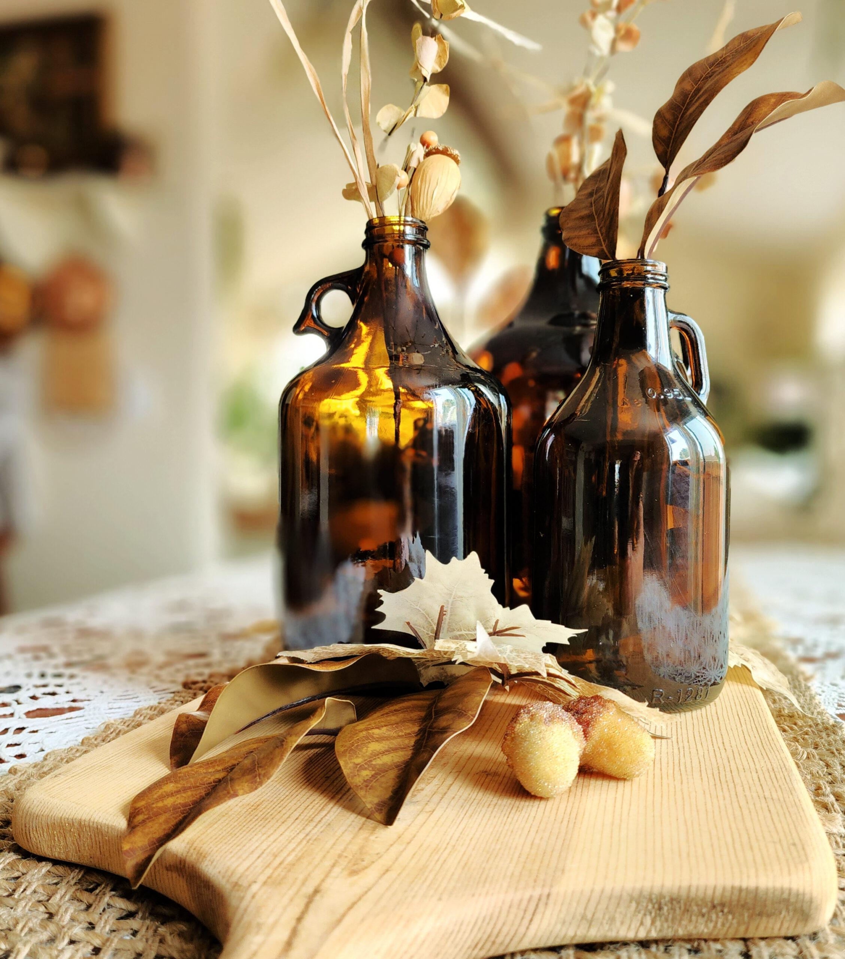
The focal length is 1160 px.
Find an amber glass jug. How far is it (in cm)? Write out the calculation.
Location: (636, 505)
Opposite edges: (628, 260), (647, 701)
Size in pixels = √((647 - 628)² + (701 - 260)²) = 441 px
Physical size ≈ 21.5 cm
Depth = focal length · physical size / size in pixels = 1160 · 21.5 / 441 = 56.6 cm
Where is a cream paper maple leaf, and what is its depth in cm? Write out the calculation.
Location: (462, 610)
Opposite edges: (380, 593), (574, 635)
Size in pixels = √((574 - 380)² + (635 - 593)²) = 198 px
Physical size ≈ 9.6 cm
Depth = focal length · physical size / size in pixels = 1160 · 9.6 / 198 = 56.2 cm
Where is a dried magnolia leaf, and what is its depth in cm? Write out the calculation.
Location: (214, 786)
Opposite edges: (122, 846), (344, 700)
Size in pixels = √((344 - 122)² + (846 - 700)²) = 266 px
Physical size ≈ 10.9 cm
Depth = focal length · physical size / size in pixels = 1160 · 10.9 / 266 = 47.5 cm
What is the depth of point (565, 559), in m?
0.574
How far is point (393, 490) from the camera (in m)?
0.597
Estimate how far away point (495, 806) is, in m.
0.479
